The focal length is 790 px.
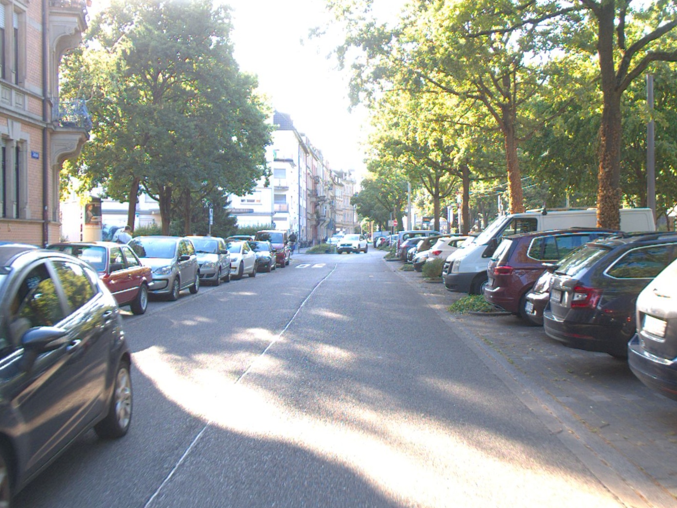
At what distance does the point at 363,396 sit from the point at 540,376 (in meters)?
2.18

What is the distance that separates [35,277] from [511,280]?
979 cm

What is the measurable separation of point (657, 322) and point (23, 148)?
2116cm

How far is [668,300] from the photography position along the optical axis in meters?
6.08

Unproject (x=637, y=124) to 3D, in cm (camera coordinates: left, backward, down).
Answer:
(-1118, -2908, -462)

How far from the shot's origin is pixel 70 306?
6.36 meters

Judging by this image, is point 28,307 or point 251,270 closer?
point 28,307

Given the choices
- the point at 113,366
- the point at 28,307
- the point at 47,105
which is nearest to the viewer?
the point at 28,307

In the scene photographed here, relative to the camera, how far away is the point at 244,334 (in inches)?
493

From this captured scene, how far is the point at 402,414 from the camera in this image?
680 cm

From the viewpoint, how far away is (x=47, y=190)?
2477 centimetres

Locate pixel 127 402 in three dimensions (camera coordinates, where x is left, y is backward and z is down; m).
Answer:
(1.65, -6.28, 1.11)

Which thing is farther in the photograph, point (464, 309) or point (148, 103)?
point (148, 103)

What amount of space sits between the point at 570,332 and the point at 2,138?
18326 millimetres

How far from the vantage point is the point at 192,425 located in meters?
6.56

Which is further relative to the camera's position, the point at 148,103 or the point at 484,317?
the point at 148,103

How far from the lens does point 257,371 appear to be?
29.3ft

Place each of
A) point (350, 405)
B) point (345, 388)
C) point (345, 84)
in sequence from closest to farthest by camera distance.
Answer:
1. point (350, 405)
2. point (345, 388)
3. point (345, 84)

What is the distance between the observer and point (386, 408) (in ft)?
23.6

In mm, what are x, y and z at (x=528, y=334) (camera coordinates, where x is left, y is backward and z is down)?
(-2960, -12220, 1202)

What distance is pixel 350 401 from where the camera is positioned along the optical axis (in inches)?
293

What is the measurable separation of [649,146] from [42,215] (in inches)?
819

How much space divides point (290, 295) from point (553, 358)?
36.8 feet
